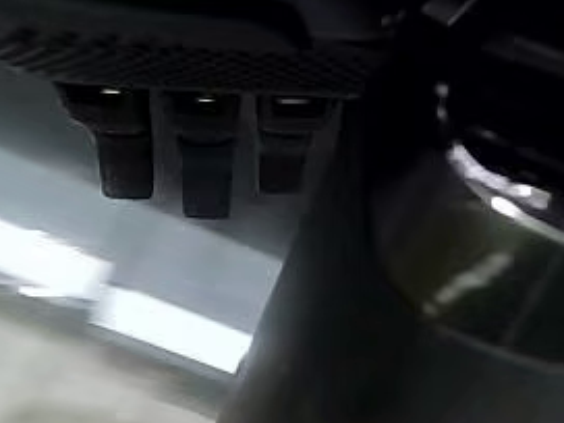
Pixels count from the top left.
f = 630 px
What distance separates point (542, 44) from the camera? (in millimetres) 66 millimetres
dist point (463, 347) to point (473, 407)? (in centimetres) 0.8 centimetres
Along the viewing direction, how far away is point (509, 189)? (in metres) 0.063 metres
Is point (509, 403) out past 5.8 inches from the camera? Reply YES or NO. NO
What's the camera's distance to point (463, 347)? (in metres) 0.067 metres
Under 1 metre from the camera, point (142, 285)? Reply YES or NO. YES
